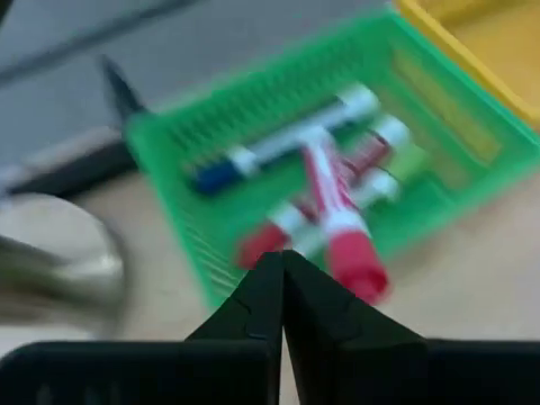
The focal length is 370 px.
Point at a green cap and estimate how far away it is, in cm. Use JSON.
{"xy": [408, 162], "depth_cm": 19.4}
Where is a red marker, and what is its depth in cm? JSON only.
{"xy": [353, 260], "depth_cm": 13.9}
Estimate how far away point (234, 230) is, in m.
0.205
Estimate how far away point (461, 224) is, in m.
0.196
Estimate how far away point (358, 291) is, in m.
0.137
